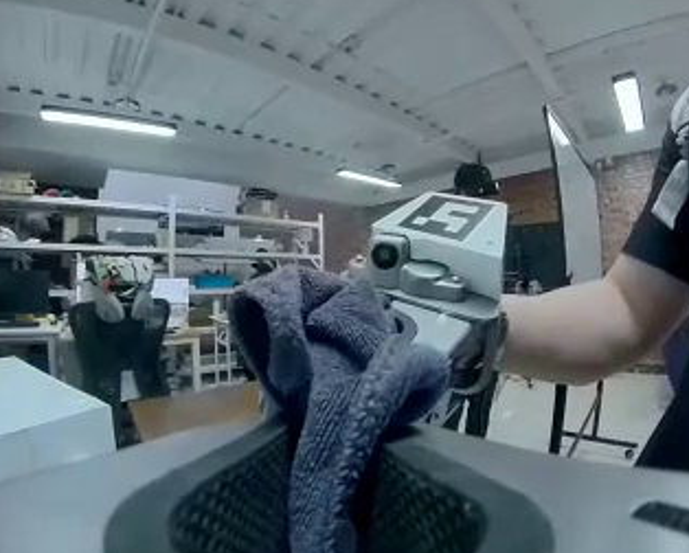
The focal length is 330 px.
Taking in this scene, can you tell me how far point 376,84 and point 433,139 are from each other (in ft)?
3.854

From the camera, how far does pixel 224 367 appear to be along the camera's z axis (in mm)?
3271

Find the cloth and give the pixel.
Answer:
[328,385]

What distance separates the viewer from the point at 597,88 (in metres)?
2.447

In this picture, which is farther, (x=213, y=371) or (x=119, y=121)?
(x=213, y=371)

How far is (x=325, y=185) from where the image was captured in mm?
4933

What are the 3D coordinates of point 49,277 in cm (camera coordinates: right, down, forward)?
(-242.3, 4.1, 215.6)

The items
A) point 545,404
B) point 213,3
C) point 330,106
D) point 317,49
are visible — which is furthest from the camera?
point 330,106

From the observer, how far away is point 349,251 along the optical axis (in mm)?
5651

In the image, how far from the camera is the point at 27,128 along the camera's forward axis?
2.326 m

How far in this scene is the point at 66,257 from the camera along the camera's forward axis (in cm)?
276.5

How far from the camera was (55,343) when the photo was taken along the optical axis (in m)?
1.969

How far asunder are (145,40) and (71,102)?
5.646 feet

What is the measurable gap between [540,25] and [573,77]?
855 mm

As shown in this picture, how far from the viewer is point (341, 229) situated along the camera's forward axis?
5499 mm

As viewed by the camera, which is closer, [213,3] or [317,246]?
[213,3]

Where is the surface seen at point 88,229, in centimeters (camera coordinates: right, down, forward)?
(-261.0, -46.1, 282.8)

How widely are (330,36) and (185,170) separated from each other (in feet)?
7.697
